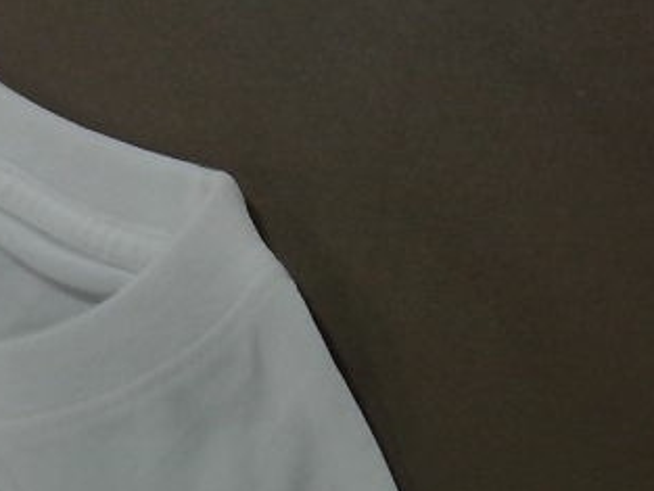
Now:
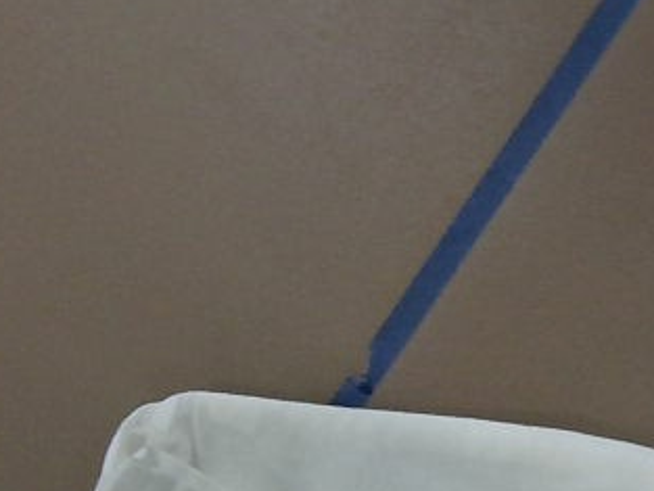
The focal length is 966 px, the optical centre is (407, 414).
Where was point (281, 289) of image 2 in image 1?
out of view
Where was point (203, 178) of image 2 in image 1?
out of view
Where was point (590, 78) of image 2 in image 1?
out of view
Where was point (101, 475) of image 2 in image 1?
out of view
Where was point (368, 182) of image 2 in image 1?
out of view
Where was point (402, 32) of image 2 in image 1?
out of view
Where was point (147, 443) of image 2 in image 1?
out of view
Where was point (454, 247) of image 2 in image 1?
out of view
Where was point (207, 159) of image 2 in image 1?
out of view
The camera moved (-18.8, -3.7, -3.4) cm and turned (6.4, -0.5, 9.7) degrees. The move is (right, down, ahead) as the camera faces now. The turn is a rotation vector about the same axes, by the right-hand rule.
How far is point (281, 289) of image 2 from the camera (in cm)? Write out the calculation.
In image 1: out of view, so can't triangulate
Estimated depth ≈ 31.2 cm
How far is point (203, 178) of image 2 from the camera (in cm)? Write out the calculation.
In image 1: out of view, so can't triangulate
Estimated depth ≈ 32.3 cm
